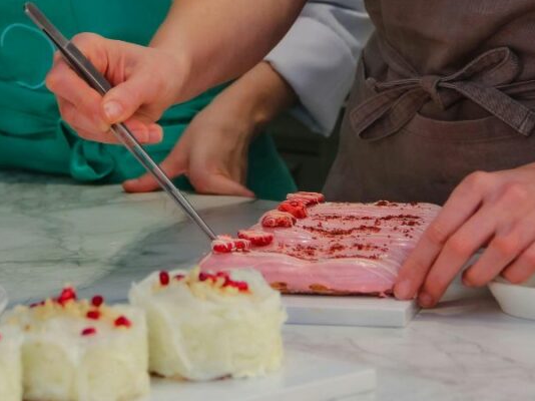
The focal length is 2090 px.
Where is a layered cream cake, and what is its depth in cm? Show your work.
Location: (326, 245)
Edges: (203, 259), (422, 233)
Apparent span = √((422 - 203)² + (259 - 233)²) = 221 px
Physical span ≈ 17.6 cm
Distance from the camera = focal length · physical span / apparent span = 2090 · 17.6 / 221 = 166.4 cm
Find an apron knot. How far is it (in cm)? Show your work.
Location: (442, 93)
Edges: (350, 113), (514, 79)
Apparent span = √((514 - 350)² + (113 - 79)²) = 167 px
Physical span ≈ 15.3 cm
Distance from the camera = focal length · physical span / apparent span = 2090 · 15.3 / 167 = 191.5 cm
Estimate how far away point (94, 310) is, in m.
1.421
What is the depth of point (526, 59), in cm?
185.2
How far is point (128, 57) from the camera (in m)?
1.887
